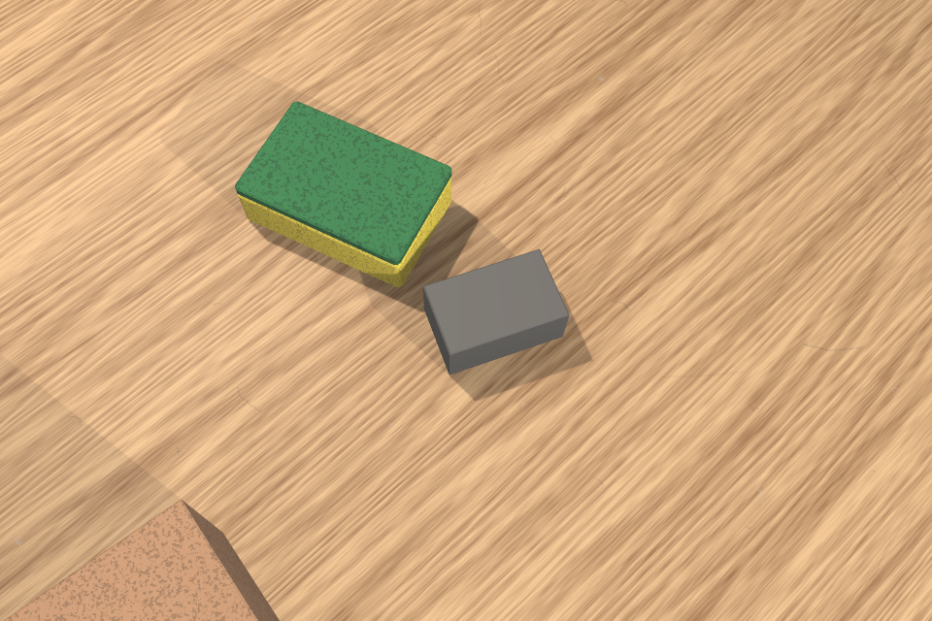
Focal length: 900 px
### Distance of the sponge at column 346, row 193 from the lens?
about 42.9 centimetres

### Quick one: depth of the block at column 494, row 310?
about 41.0 centimetres

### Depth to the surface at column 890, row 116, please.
about 49.2 centimetres

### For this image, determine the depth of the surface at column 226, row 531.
about 39.4 centimetres

